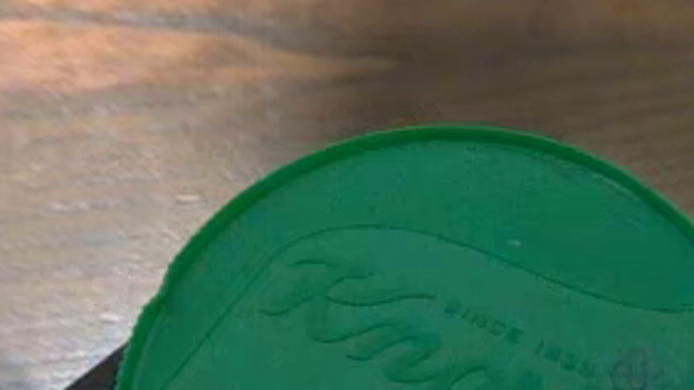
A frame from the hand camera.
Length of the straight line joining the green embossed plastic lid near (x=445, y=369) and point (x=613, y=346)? That's roughly 14 millimeters.
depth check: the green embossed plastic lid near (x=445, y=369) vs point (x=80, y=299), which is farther Looks like point (x=80, y=299).
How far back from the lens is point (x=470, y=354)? It's roughly 67 millimeters from the lens.
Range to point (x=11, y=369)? 188 millimeters or so.
